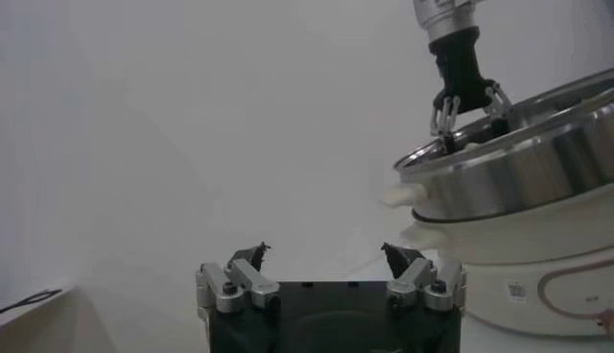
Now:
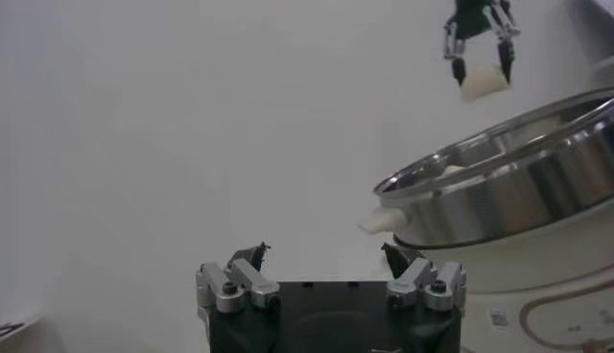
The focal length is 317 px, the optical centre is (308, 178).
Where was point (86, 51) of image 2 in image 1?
[109, 31]
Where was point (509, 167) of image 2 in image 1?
[533, 141]
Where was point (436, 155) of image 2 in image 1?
[457, 133]
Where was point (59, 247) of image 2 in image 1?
[90, 222]
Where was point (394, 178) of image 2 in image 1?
[414, 156]
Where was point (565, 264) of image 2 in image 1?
[586, 236]
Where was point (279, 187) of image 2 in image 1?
[297, 166]
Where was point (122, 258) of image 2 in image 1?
[148, 233]
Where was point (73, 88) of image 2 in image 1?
[97, 69]
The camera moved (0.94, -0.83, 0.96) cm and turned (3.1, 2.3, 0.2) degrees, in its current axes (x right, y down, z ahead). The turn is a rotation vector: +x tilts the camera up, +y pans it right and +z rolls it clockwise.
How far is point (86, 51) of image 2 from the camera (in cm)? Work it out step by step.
Same point in image 1: (109, 31)
Lens distortion: small
Corrected for the turn = (109, 31) rotated by (-3.1, -2.3, -0.2) degrees = (95, 49)
Shift in x = 95 - 86 = 9 px, too small to triangulate
Estimated depth ≈ 56.6 cm
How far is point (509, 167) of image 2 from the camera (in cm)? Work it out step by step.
Same point in image 1: (533, 141)
Lens distortion: small
Corrected for the turn = (533, 141) rotated by (-3.1, -2.3, -0.2) degrees = (513, 158)
Shift in y = 158 - 167 = -9 px, too small to triangulate
Estimated depth ≈ 26.1 cm
